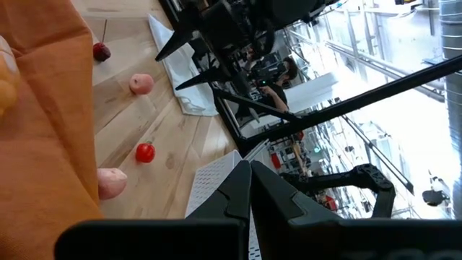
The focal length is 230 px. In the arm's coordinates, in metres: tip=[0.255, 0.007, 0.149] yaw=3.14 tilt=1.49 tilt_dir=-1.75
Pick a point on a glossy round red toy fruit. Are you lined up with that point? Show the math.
Glossy round red toy fruit: at (145, 154)
Where the gripper would land if lowered straight down: (53, 245)
Offset right in the picture ≈ 0.044 m
Offset up in the picture ≈ 0.158 m
Picture right, in the arm's axes = (cos(yaw), sin(yaw)) = (cos(3.14), sin(3.14)) = (-1.000, 0.002)
Picture up, in the arm's axes = (-sin(yaw), cos(yaw)) = (-0.002, -1.000)
Move = offset right * picture right + offset up * picture up = 0.044 * (-1.000, 0.002) + 0.158 * (-0.002, -1.000) = (-0.044, -0.158) m
New position = tip + move = (0.255, 0.007) + (-0.044, -0.158) = (0.211, -0.151) m
Length of the move = sqrt((-0.044)^2 + (-0.158)^2) = 0.164 m
Lined up (within 0.02 m)? 0.164 >= 0.02, so no
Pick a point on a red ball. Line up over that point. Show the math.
Red ball: at (102, 53)
Where the gripper would land if lowered straight down: (53, 245)
Offset right in the picture ≈ -0.082 m, ignoring height (the point only appears right of the landing spot because of the viewpoint)
Offset up in the picture ≈ 0.224 m
Picture right, in the arm's axes = (cos(yaw), sin(yaw)) = (cos(3.14), sin(3.14)) = (-1.000, 0.002)
Picture up, in the arm's axes = (-sin(yaw), cos(yaw)) = (-0.002, -1.000)
Move = offset right * picture right + offset up * picture up = -0.082 * (-1.000, 0.002) + 0.224 * (-0.002, -1.000) = (0.082, -0.224) m
New position = tip + move = (0.255, 0.007) + (0.082, -0.224) = (0.337, -0.217) m
Length of the move = sqrt(0.082^2 + (-0.224)^2) = 0.239 m
Lined up to begin with (within 0.02 m)? 0.239 >= 0.02, so no
